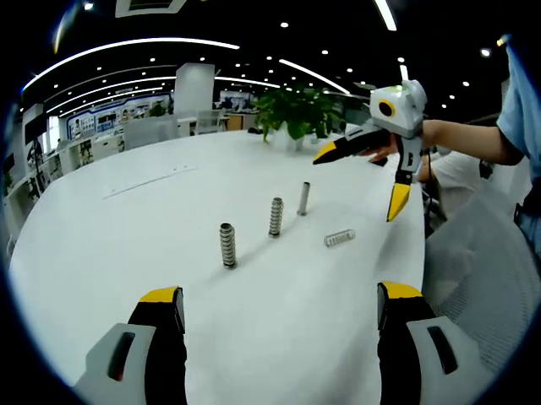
Query: Could you estimate how far the loose spring at pixel column 339, row 238 is from the camera?
Options: 25 centimeters | 37 centimeters
Result: 25 centimeters
Query: Work out how far the sprung pins at pixel column 226, row 245 is from the camera's viewpoint.
Options: 40 centimeters | 18 centimeters | 8 centimeters
Result: 18 centimeters
Query: I'd like the distance from the camera to the bare pin at pixel column 303, row 198.
Options: 17 centimeters | 30 centimeters
Result: 30 centimeters
Query: Looking at this photo, is pixel column 176, row 92 or pixel column 159, row 180 farther from where the picture was taken?
Options: pixel column 159, row 180 | pixel column 176, row 92
Result: pixel column 176, row 92
